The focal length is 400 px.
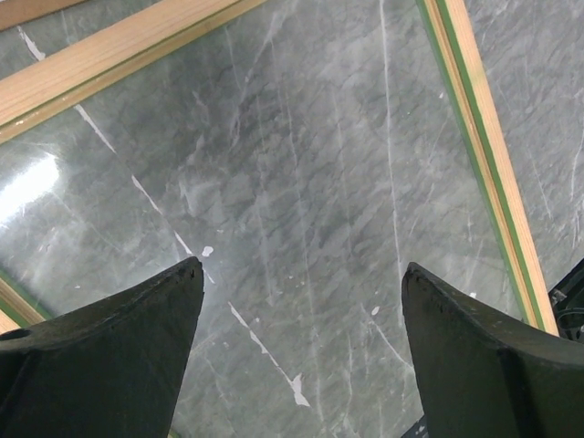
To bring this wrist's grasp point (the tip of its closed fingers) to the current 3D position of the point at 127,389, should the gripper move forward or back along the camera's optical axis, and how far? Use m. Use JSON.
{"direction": "back", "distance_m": 0.056}

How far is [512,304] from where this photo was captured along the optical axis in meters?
0.375

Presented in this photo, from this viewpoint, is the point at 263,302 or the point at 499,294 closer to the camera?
the point at 263,302

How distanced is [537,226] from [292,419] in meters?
0.285

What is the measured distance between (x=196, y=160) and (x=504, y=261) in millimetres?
291

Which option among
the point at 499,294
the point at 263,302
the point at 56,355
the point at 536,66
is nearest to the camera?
the point at 56,355

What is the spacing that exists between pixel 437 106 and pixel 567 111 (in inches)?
6.20

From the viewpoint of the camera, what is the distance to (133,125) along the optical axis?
21.6 cm

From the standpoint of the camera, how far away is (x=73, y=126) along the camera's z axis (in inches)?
8.09

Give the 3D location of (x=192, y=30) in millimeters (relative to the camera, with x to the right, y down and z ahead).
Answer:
(-52, -100, 212)

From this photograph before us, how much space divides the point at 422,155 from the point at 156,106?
7.42 inches

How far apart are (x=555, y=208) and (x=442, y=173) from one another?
0.157m

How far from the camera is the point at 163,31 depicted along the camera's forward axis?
0.641 feet

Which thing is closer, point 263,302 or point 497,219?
point 263,302

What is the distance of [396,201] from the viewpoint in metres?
0.293

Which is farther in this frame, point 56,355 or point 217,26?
point 217,26

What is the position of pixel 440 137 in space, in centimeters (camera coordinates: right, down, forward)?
(11.4, -6.3, 29.6)

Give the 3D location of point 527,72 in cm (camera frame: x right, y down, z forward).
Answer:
(19.9, -12.4, 31.8)

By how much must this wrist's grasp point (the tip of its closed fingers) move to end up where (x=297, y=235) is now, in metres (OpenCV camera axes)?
(0.000, -0.007, 0.118)

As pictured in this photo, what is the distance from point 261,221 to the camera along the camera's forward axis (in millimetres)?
255

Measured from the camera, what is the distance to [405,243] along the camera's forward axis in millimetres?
305

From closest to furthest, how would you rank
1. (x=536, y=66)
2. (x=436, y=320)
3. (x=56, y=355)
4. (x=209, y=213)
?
(x=56, y=355) < (x=436, y=320) < (x=209, y=213) < (x=536, y=66)

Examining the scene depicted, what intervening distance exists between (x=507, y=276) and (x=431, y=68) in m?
0.213

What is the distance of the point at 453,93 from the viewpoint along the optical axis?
288 mm

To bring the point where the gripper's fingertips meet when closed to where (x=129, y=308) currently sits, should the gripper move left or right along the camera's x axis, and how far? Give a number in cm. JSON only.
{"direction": "left", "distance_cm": 4.3}

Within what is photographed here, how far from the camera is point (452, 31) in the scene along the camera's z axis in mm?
260

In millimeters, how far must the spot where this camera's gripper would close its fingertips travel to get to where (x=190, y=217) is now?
111
